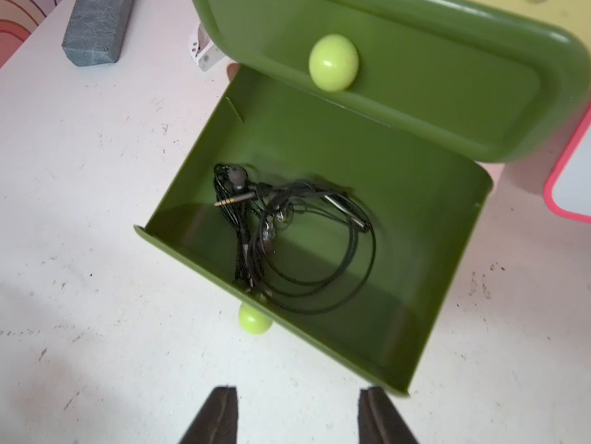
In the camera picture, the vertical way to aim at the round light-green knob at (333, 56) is up.
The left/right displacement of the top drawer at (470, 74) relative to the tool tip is 7 cm right.
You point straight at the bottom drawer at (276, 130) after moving 3 cm left and 3 cm up.
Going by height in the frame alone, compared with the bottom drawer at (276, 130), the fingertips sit lower.
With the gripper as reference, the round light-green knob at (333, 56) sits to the right.
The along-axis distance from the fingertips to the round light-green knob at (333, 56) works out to 11 cm.
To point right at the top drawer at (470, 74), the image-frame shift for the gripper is up.
